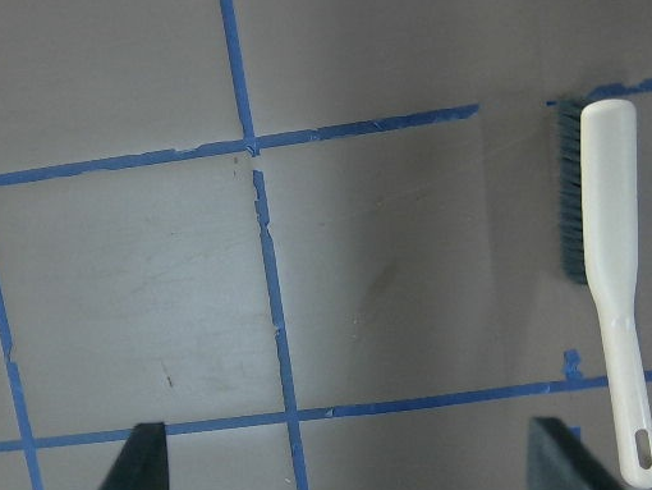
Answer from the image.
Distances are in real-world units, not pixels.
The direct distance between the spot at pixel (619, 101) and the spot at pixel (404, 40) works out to 161 mm.
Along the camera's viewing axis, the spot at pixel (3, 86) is 467 mm out.
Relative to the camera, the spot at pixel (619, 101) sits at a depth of 427 mm.
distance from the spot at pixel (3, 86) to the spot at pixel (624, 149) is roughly 481 mm
